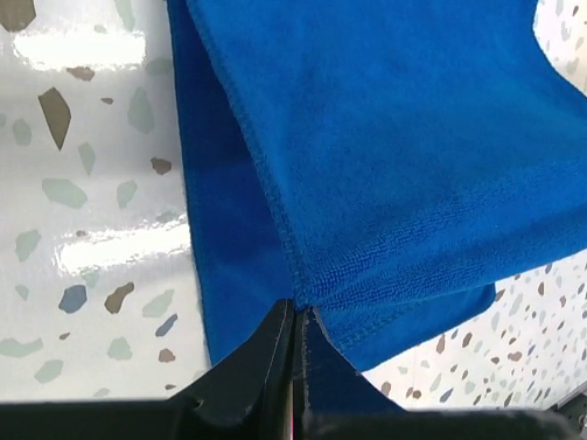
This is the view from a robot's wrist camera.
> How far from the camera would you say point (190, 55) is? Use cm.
23.5 centimeters or so.
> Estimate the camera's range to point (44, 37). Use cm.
The depth is 20.6 centimeters.
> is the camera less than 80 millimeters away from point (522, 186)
No
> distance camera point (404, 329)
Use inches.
It's roughly 14.5 inches from the lens.
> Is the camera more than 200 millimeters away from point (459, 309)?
Yes
